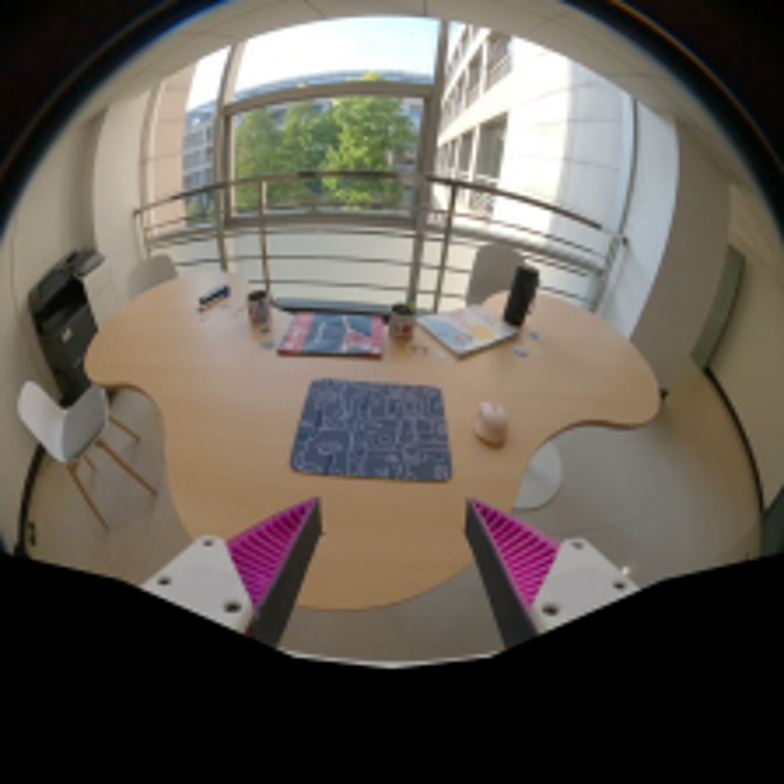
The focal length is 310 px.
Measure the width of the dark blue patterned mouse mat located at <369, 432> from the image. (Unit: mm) 302 mm.
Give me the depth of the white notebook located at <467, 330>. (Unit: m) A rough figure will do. 0.92 m.
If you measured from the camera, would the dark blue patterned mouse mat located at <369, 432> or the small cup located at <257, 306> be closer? The dark blue patterned mouse mat.
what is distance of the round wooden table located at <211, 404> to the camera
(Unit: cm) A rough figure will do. 63 cm.
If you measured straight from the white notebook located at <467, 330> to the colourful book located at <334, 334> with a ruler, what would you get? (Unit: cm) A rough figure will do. 40 cm.
